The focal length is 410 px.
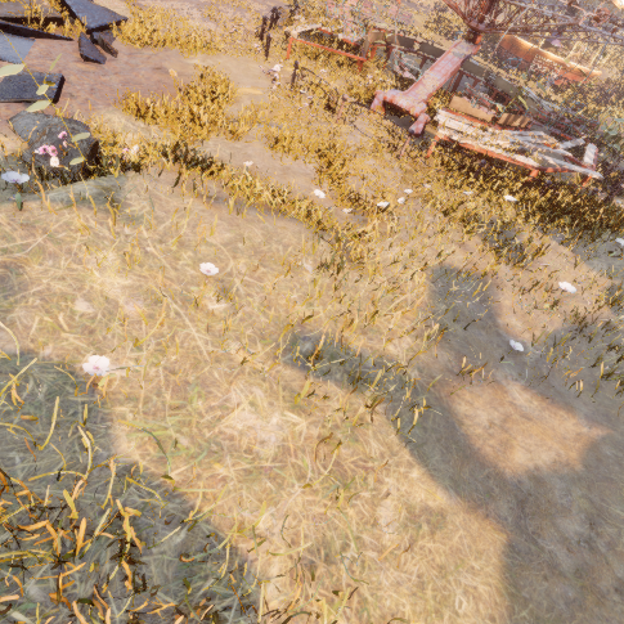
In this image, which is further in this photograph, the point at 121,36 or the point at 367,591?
the point at 121,36

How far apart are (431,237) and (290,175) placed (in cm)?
326

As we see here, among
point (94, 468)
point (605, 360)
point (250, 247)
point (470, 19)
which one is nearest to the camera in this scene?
point (94, 468)

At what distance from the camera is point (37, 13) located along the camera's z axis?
1060 centimetres

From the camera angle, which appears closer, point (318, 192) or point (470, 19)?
point (318, 192)

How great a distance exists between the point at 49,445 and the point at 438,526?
3.44 meters

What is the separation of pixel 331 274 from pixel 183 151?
13.2 feet

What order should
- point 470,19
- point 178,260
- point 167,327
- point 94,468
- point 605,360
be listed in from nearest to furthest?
point 94,468
point 167,327
point 178,260
point 605,360
point 470,19

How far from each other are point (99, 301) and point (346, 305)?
3.13 meters

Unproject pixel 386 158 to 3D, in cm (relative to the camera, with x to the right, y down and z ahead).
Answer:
(193, -392, 1092)

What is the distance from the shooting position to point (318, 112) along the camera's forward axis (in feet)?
38.1

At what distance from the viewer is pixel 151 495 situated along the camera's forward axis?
10.2 ft

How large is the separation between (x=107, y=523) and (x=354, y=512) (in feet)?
6.58

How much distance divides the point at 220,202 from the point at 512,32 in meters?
13.2

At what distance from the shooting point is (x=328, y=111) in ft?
38.6

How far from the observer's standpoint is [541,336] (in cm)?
667

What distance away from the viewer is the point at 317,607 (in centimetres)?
293

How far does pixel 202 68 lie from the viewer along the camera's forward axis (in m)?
11.5

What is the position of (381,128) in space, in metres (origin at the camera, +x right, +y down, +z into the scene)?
(1.94, -5.08, 11.81)

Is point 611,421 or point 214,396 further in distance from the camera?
point 611,421

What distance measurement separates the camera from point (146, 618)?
2.58 metres

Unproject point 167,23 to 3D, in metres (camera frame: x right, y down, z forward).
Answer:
(-4.55, -9.05, 13.62)

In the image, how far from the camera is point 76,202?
17.1ft
